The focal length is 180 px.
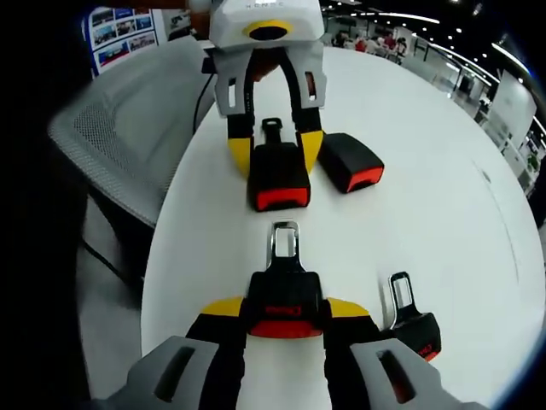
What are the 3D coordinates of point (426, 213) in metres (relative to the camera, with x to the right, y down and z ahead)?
(0.174, 0.003, 0.159)

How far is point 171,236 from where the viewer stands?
6.23 inches

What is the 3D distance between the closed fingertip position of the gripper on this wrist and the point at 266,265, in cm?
2.8

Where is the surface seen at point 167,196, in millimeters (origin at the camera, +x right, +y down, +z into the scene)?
(-131, -17, 185)

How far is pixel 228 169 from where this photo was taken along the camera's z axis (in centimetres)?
20.1

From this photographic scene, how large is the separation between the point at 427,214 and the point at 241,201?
8.39 inches

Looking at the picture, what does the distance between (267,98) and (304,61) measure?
0.22 metres

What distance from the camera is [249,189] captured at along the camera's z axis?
184 millimetres

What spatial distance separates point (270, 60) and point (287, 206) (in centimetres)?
14.9

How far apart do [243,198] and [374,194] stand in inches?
5.43

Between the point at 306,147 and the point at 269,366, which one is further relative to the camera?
the point at 306,147

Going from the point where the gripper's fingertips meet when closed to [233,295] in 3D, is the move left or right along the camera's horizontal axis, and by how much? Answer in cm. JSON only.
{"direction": "left", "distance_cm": 4.0}

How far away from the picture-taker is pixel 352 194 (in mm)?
176

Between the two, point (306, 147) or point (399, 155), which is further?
point (399, 155)

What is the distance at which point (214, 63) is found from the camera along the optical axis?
109 mm

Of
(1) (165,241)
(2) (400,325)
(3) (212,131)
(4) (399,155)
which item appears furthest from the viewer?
(3) (212,131)

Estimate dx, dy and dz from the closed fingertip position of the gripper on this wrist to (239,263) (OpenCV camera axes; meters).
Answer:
(-0.036, -0.019, 0.018)

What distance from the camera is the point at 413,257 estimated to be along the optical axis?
135mm

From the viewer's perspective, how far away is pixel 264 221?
16.4 cm

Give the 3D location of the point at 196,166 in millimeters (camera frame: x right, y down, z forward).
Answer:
(-103, -56, 208)

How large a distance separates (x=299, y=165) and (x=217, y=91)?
4.04 inches

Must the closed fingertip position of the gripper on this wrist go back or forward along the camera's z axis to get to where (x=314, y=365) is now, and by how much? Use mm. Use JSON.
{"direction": "back", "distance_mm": 28}

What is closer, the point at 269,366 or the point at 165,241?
the point at 269,366

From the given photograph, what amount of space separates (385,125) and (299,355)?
347 mm

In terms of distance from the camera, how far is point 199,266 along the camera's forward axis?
0.14 metres

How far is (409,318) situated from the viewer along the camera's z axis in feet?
0.30

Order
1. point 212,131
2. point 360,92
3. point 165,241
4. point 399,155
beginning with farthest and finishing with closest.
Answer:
point 360,92 → point 212,131 → point 399,155 → point 165,241
